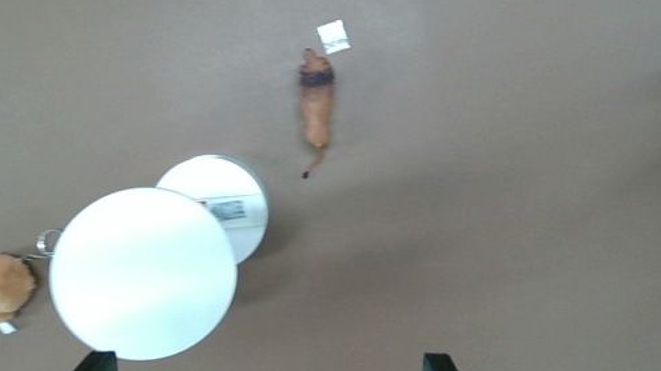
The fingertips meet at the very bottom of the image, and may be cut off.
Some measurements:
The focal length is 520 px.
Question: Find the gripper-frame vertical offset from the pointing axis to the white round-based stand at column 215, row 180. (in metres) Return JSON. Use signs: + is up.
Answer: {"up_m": 0.020}

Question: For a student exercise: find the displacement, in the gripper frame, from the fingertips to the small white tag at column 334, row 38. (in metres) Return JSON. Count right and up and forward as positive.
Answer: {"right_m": 0.041, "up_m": 0.166, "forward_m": 0.392}

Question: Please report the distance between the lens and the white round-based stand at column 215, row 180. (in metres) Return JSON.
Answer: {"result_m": 0.522}

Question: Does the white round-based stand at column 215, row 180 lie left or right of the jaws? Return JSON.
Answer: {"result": "left"}

